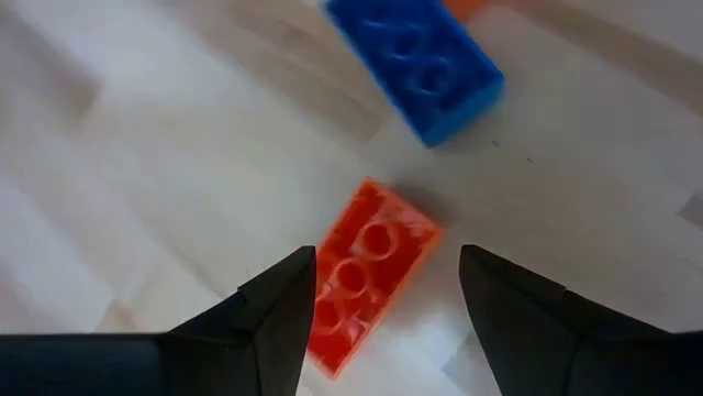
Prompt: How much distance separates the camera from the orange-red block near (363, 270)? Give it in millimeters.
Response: 116

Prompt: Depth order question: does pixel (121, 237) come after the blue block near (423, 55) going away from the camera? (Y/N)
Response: Y

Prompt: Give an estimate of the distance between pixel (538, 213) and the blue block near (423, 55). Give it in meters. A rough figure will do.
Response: 0.07

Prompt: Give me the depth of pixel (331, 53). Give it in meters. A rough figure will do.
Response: 0.15

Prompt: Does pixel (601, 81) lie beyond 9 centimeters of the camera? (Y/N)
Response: Y

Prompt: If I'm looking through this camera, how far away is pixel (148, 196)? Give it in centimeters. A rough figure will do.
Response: 18

